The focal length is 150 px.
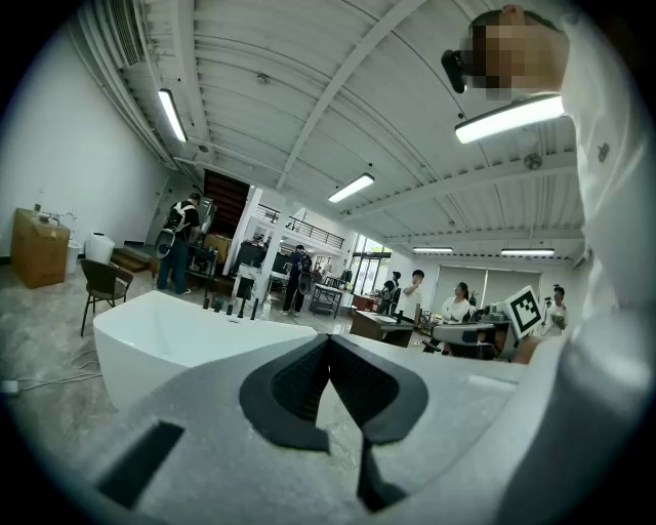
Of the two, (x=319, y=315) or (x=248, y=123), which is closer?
(x=248, y=123)

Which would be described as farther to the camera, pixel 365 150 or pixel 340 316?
pixel 340 316

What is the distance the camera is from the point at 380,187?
2604mm

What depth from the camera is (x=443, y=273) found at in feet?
15.804

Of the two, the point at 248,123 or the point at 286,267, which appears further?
the point at 286,267

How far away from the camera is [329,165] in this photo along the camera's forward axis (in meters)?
2.431

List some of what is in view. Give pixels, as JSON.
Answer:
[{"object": "bathtub", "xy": [175, 339]}]

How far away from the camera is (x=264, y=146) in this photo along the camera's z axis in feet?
7.320

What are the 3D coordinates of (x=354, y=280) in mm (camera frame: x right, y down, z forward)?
(918, 763, 5315)

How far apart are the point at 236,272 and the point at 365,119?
3.841 m

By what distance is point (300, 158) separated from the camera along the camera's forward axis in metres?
2.400

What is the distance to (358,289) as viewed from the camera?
5.263 metres

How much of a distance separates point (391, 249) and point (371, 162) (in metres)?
3.317

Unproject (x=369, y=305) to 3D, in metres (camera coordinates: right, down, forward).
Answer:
(1.213, 1.354, 4.316)

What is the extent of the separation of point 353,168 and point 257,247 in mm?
2744

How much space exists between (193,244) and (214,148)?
6.842 feet

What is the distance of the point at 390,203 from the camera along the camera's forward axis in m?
2.769

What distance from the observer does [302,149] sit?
7.077 feet
